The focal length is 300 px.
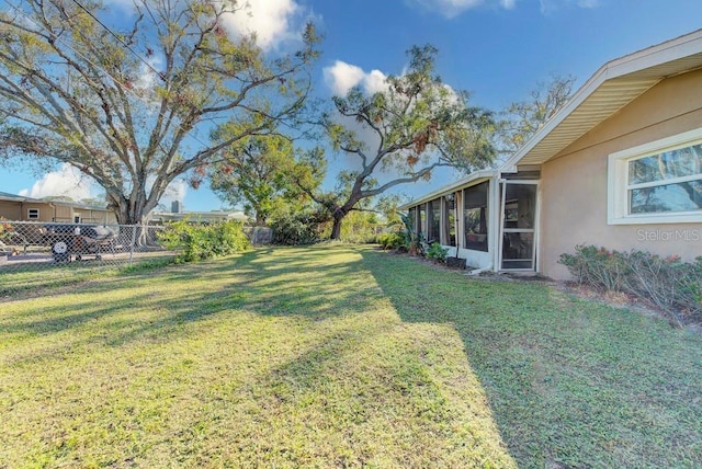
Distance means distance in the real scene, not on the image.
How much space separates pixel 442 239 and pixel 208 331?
8.73 meters

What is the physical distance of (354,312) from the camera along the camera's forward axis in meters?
4.12

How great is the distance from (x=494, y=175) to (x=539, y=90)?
14.2m

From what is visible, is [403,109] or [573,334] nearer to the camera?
[573,334]

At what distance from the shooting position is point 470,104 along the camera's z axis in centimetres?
1730

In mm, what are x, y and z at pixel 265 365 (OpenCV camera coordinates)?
(-741, 1142, 2631)

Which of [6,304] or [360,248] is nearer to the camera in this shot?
[6,304]

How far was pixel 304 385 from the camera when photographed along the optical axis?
7.56 feet

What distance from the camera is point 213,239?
10148 mm

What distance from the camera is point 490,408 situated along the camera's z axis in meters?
2.01

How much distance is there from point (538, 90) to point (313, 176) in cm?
1445

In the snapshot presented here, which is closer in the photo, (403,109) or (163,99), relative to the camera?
(163,99)

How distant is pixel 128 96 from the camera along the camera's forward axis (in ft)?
41.8

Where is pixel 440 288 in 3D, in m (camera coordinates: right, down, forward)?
(1.64, 0.99, 5.52)

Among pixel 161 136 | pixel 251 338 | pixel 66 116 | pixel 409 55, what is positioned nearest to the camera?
pixel 251 338

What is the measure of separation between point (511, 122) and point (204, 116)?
1712 centimetres

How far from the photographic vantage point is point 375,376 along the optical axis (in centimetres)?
242

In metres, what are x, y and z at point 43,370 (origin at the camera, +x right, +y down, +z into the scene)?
(-2.58, 1.14, 2.53)

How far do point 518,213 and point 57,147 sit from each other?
17113 mm

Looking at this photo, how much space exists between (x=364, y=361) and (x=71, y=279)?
6681 mm

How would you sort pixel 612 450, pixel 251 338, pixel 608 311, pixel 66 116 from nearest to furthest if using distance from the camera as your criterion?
pixel 612 450 → pixel 251 338 → pixel 608 311 → pixel 66 116

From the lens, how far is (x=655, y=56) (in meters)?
3.80

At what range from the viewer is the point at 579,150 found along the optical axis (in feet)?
19.0
